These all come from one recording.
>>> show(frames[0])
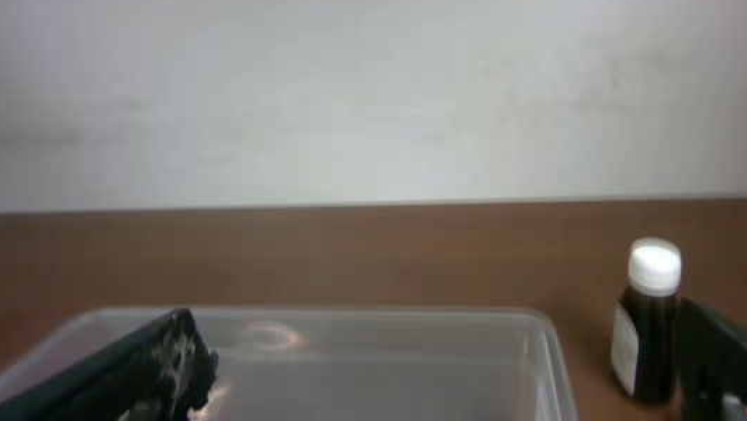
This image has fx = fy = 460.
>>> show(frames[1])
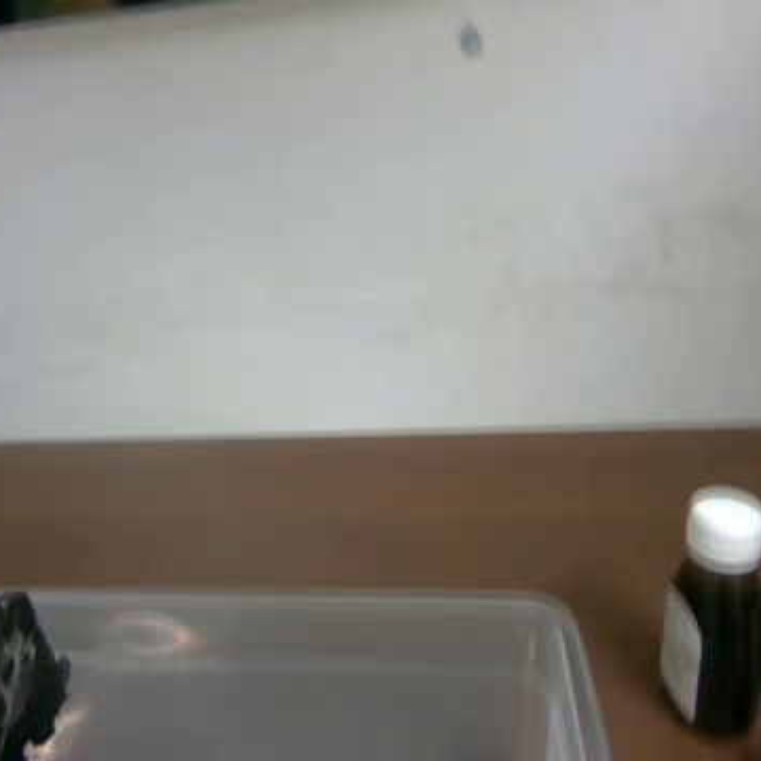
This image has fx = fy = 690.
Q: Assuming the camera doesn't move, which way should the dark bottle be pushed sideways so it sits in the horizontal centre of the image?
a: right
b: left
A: b: left
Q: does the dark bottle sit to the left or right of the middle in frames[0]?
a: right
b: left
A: a: right
